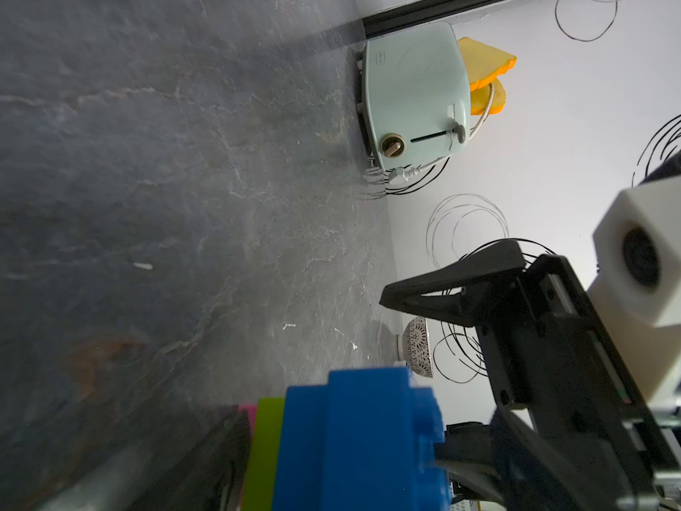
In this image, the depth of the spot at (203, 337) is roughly 11.3 centimetres.
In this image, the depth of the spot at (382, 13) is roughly 64.4 centimetres.
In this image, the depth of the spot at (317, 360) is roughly 20.4 centimetres.
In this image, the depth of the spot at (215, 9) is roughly 14.4 centimetres.
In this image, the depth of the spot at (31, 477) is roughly 6.6 centimetres.
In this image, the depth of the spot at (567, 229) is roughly 61.7 centimetres.
